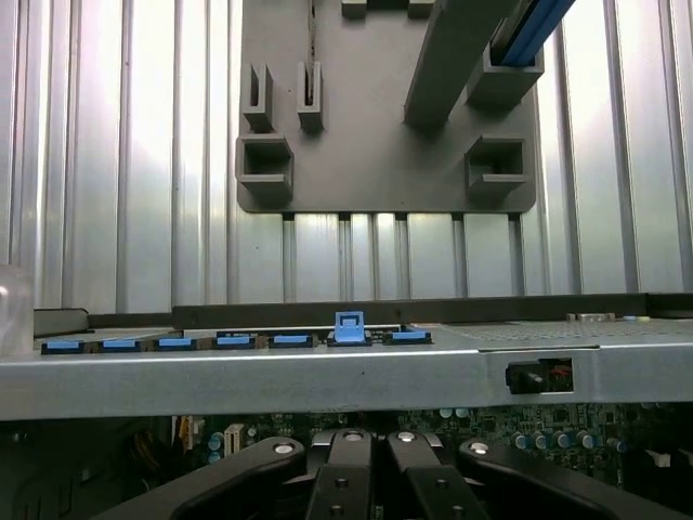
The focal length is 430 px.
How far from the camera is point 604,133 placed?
311 mm

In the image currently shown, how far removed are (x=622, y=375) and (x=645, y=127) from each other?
10.52 inches

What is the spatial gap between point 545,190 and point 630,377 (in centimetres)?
21.3

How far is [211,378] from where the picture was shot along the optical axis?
128 millimetres

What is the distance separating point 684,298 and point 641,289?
0.050 meters

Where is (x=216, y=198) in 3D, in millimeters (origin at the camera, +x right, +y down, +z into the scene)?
(-96, -49, 314)

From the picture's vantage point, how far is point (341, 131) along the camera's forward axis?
12.30 inches

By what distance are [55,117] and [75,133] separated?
21 mm

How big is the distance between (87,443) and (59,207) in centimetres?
20.2

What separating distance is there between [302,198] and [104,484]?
204mm

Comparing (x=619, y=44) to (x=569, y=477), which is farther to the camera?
(x=619, y=44)

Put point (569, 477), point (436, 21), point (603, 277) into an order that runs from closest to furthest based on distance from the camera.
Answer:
point (569, 477)
point (436, 21)
point (603, 277)

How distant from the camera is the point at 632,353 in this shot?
126 mm

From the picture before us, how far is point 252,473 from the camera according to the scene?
90 millimetres

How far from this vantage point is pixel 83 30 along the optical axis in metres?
0.331

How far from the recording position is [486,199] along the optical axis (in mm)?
307

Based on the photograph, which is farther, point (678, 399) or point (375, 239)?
point (375, 239)

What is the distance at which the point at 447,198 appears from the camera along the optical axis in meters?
0.306

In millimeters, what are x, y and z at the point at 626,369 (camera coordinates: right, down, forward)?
(84, 31, 126)

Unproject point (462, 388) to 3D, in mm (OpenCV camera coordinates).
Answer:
(35, 37, 127)

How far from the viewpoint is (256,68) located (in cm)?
32.1

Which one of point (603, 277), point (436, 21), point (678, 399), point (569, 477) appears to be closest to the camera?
point (569, 477)
